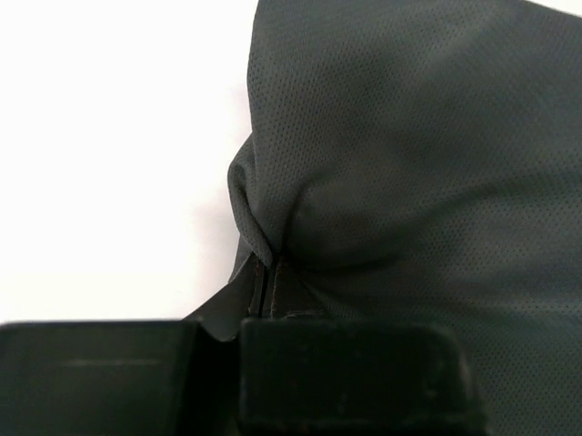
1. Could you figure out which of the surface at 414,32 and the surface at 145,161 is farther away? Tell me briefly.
I think the surface at 145,161.
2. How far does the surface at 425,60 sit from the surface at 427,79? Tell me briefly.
Looks like 0.006 m.
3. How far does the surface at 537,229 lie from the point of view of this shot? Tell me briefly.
It's roughly 0.113 m from the lens.
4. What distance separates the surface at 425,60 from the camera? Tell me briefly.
Approximately 0.116 m.
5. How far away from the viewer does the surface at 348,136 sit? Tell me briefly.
I'd estimate 0.125 m.
